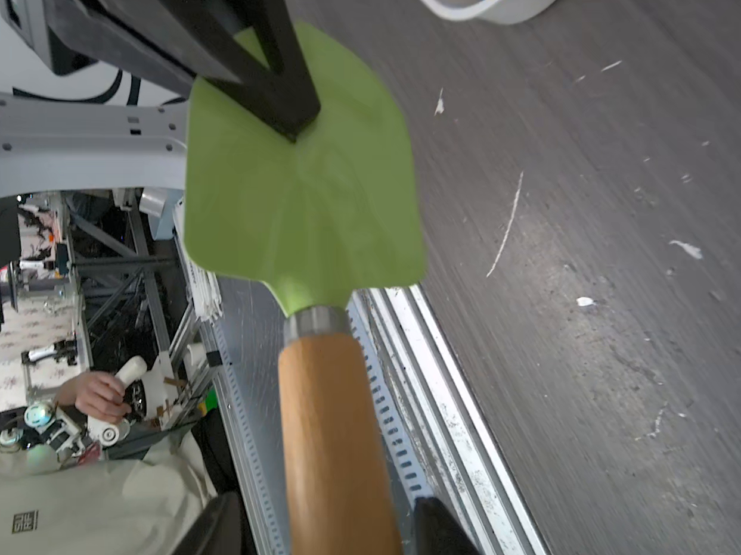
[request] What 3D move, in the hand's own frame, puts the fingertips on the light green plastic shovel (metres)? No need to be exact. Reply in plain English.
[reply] 0.01 m to the left, 0.05 m up and 0.05 m forward to get there.
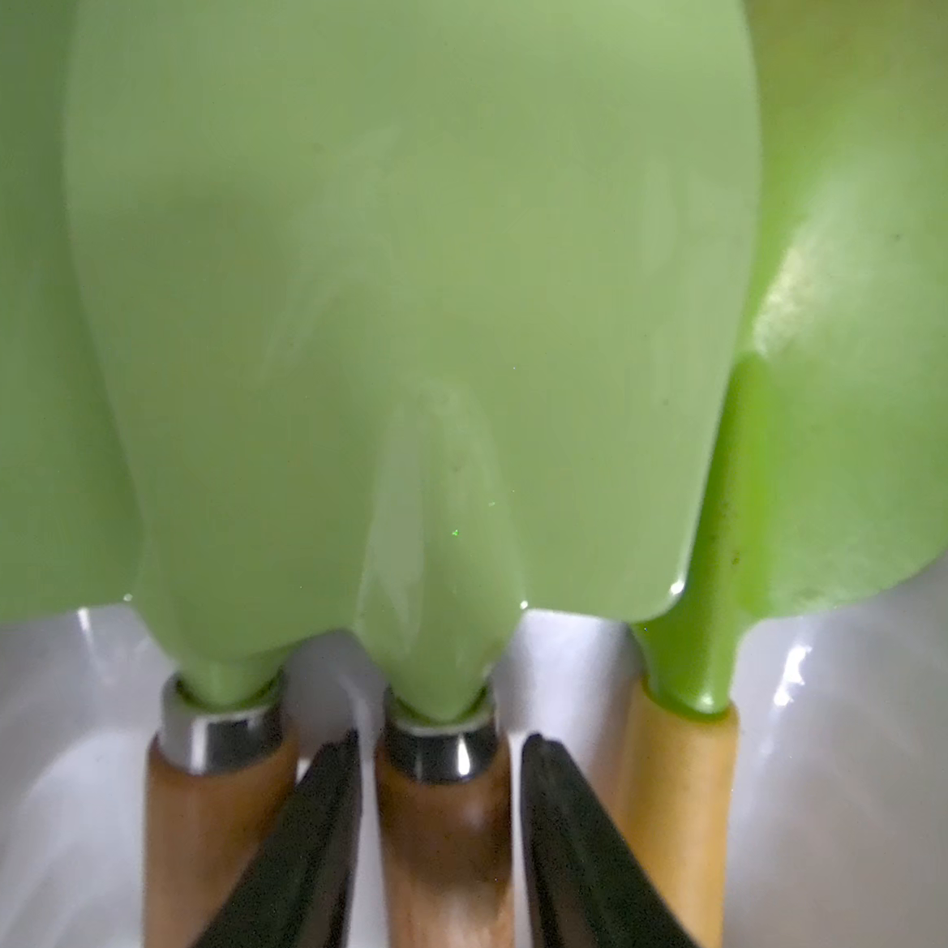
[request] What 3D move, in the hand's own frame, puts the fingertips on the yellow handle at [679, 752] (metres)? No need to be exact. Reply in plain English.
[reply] 0.04 m to the right, 0.01 m up and 0.01 m back to get there.
